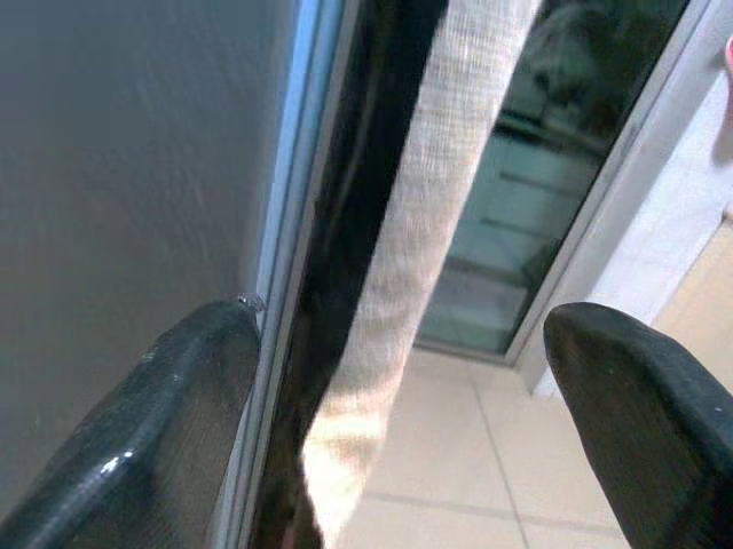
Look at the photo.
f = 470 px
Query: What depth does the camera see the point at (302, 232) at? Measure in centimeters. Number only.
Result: 9.9
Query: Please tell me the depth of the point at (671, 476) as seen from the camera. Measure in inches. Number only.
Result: 2.5
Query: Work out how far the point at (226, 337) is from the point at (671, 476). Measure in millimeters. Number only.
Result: 70
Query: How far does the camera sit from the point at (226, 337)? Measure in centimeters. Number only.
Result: 8.2
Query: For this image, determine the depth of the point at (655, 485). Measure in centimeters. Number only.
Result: 6.6
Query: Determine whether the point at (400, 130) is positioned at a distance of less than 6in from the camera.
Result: Yes.
